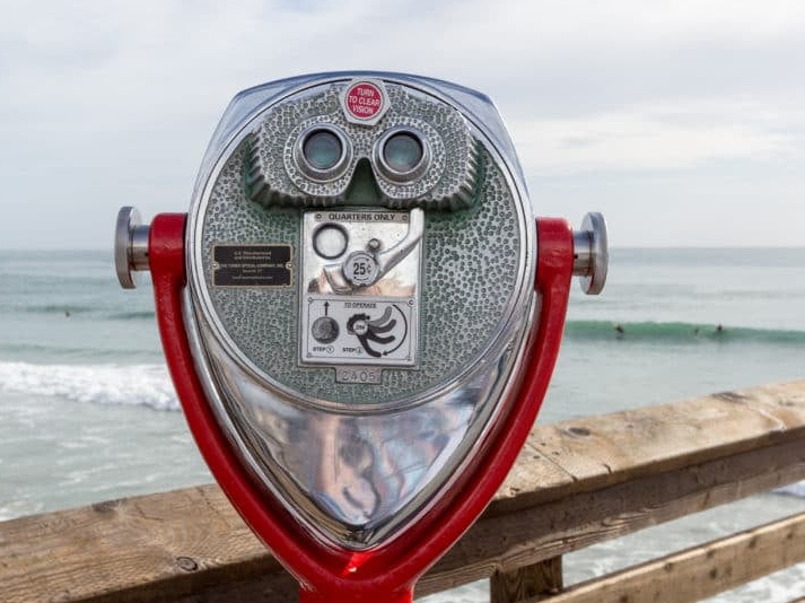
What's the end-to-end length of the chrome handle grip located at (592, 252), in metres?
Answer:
0.07 m
